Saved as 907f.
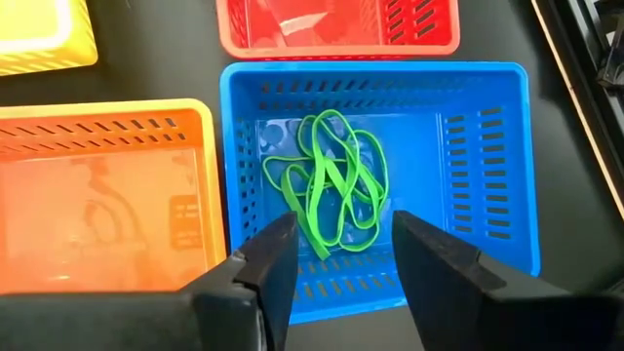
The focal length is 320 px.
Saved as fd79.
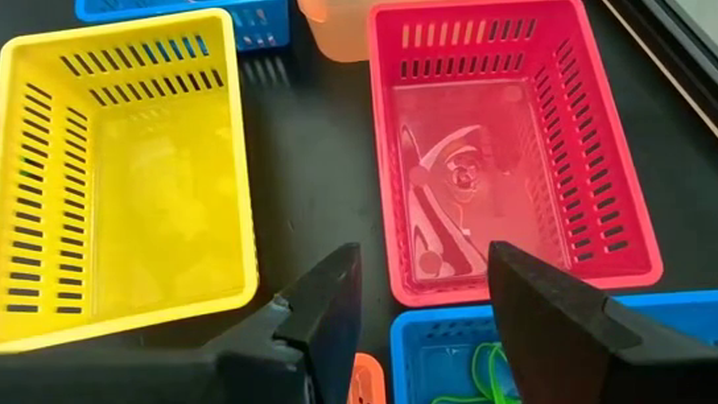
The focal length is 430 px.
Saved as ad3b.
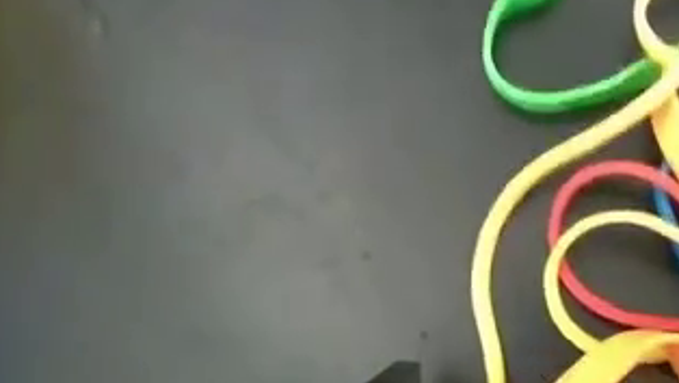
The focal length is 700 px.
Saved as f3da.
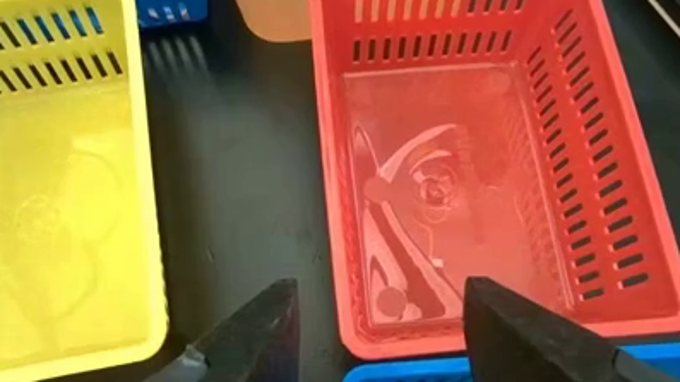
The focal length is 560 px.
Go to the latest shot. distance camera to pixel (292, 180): 25.3 cm
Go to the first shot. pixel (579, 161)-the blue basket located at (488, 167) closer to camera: the blue basket located at (488, 167)
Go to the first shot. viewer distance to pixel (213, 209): 13.0 cm
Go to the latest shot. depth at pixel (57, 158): 25.0 cm
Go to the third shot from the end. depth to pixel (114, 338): 23.1 cm
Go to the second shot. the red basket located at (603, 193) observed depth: 20.0 cm
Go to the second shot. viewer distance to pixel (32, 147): 21.8 cm
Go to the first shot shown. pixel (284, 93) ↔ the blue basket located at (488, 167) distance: 12.5 cm
